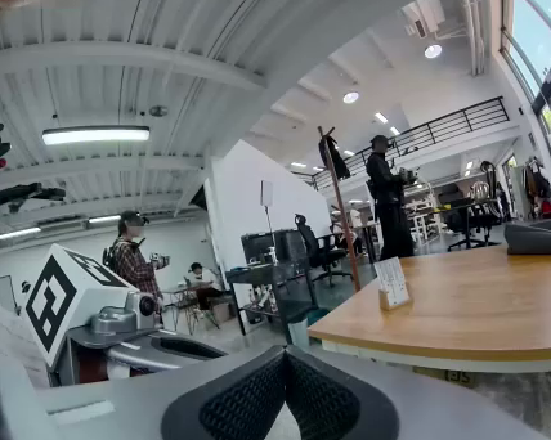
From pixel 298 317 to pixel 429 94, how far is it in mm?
7129

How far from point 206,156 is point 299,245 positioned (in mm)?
2430

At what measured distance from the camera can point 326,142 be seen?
1225 mm

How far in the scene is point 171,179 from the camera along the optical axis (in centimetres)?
389.1

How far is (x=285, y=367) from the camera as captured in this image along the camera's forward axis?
0.082m

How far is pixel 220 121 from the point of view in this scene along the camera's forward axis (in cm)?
267.3

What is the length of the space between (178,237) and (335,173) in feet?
14.163

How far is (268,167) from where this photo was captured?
4.283 meters

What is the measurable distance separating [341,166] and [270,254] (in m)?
1.362

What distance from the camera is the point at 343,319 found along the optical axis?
507mm

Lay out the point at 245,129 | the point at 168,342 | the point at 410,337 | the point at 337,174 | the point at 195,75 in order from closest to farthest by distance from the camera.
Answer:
1. the point at 168,342
2. the point at 410,337
3. the point at 337,174
4. the point at 195,75
5. the point at 245,129

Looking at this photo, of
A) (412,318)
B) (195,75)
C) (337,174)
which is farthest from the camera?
(195,75)

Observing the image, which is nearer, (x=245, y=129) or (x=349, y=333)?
(x=349, y=333)

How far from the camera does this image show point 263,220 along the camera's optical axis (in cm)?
378.9

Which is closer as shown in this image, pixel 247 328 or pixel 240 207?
pixel 247 328

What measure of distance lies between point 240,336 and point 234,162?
2.917m

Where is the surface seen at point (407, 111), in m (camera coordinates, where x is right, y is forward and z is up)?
(4.128, 5.184, 3.622)

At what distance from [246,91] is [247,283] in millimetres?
2248

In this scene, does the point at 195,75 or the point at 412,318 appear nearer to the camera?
the point at 412,318

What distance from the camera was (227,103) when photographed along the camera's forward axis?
2.335m

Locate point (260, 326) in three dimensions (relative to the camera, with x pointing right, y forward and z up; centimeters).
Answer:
(-21.9, 244.2, -146.2)

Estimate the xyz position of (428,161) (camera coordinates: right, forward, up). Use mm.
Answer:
(4596, 4957, 1929)

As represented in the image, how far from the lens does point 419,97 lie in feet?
15.664
